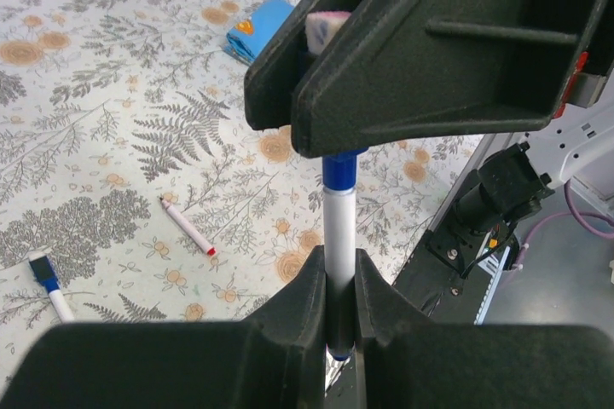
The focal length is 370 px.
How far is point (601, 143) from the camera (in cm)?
39.3
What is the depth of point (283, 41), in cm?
7.7
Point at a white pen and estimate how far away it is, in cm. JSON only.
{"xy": [175, 213], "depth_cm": 40.3}
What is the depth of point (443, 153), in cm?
62.7
